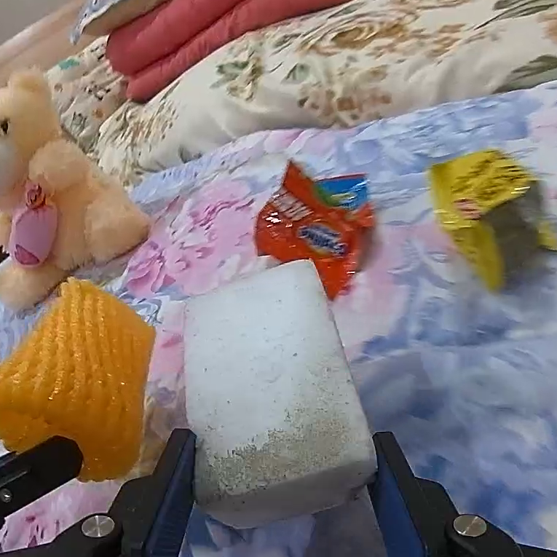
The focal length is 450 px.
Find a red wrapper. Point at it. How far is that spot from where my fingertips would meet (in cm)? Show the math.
Where the fingertips would meet: at (282, 449), depth ≈ 12.9 cm
Red wrapper: at (315, 230), depth ≈ 22.4 cm
Ahead = object depth − fingertip depth = 22.4 − 12.9 = 9.5 cm
Right of the fingertips ≈ 1.7 cm
Down from the fingertips ≈ -8.5 cm
Total distance = √(ahead² + right² + down²) = √(9.5² + 1.7² + (-8.5)²) = 12.9 cm
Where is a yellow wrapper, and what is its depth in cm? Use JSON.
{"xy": [489, 207], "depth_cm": 15.0}
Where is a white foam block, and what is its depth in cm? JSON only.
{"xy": [277, 380], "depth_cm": 11.9}
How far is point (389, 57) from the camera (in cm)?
42.7
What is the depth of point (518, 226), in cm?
15.4
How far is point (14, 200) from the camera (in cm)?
34.5
